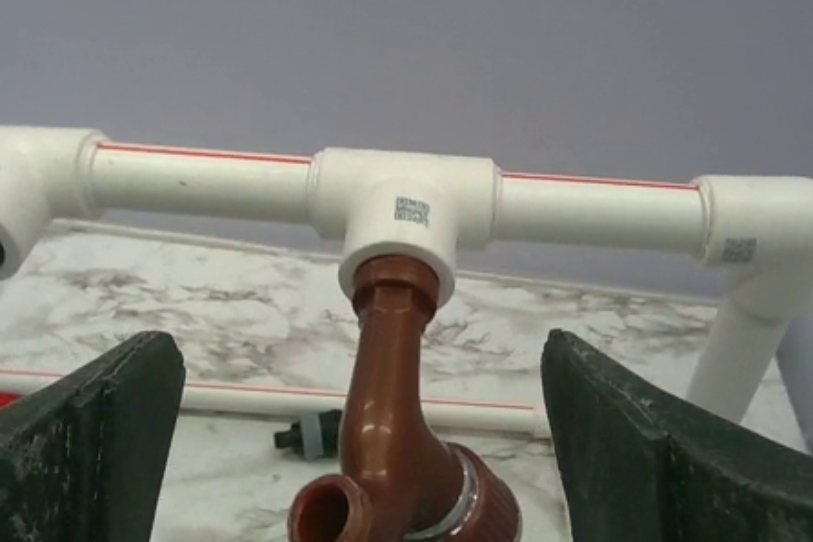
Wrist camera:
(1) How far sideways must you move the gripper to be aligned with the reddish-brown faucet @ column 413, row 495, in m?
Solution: 0.013 right
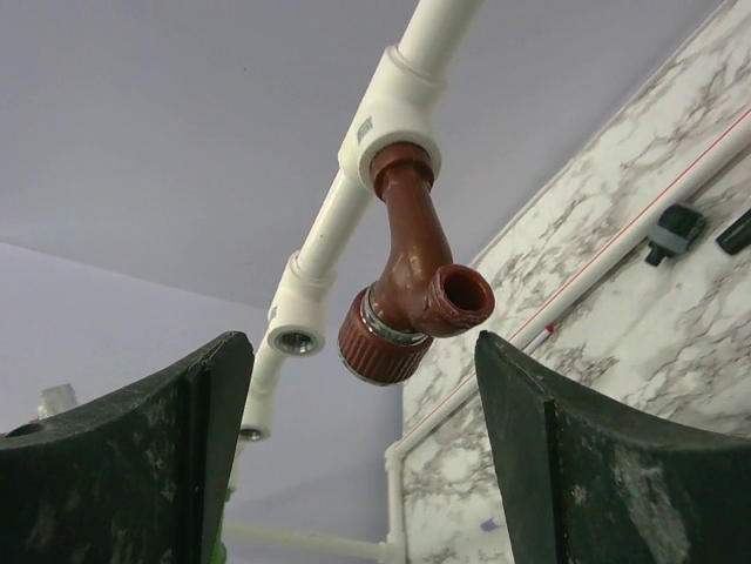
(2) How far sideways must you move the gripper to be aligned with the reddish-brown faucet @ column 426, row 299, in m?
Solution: 0.020 right
